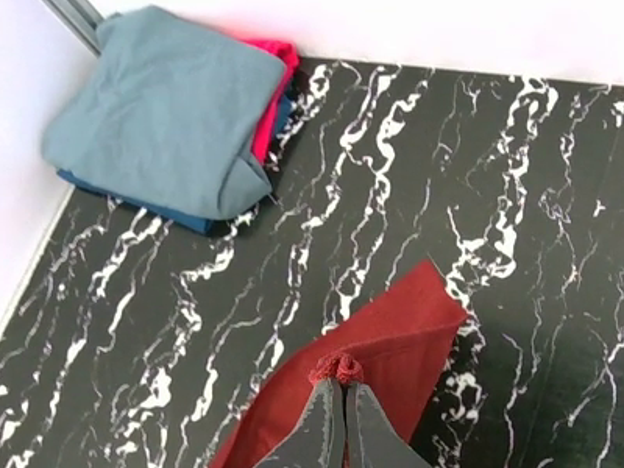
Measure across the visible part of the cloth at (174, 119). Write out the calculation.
Real size ≈ 21.1 cm
Opposite edges: (141, 200), (211, 30)
Size in pixels = √((211 - 141)² + (200 - 30)²) = 184 px
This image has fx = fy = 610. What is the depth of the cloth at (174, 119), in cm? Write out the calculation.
Distance from the camera = focal length · real size / size in pixels = 610 · 21.1 / 184 = 70.0 cm
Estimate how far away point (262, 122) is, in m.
0.65
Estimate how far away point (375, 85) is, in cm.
66.0
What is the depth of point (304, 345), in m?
0.58
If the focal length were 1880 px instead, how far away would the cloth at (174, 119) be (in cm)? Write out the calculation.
Distance from the camera = focal length · real size / size in pixels = 1880 · 21.1 / 184 = 215.6 cm
